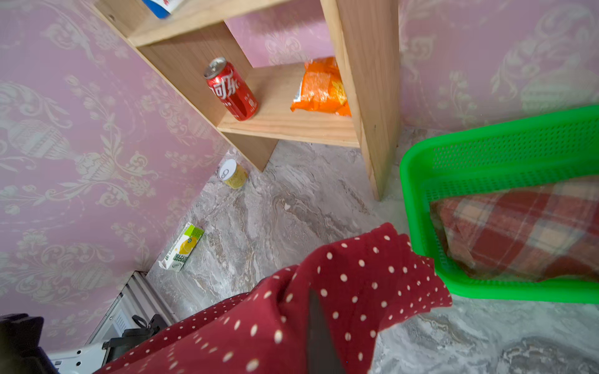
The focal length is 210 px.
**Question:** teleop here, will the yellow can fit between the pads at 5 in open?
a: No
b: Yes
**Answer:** b

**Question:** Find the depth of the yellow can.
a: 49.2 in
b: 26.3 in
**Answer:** b

